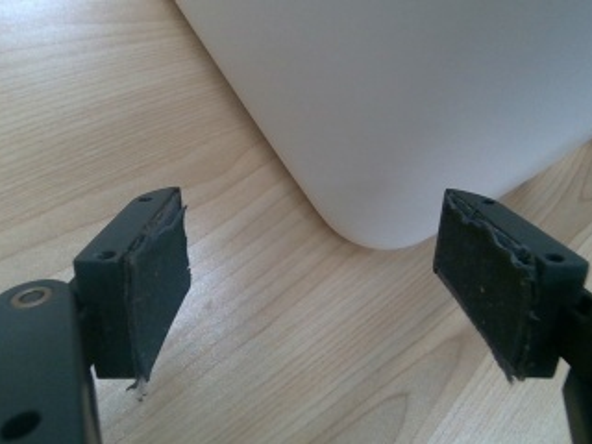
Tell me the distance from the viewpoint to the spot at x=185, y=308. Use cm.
It's roughly 14.9 cm from the lens.
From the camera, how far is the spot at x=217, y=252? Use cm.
Somewhere near 16.3 cm.
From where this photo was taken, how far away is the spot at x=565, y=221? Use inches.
Roughly 9.3 in from the viewpoint.
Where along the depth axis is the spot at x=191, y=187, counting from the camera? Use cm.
Depth: 17.3 cm.
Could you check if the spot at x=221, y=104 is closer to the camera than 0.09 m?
No.
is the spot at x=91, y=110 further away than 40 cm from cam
No.
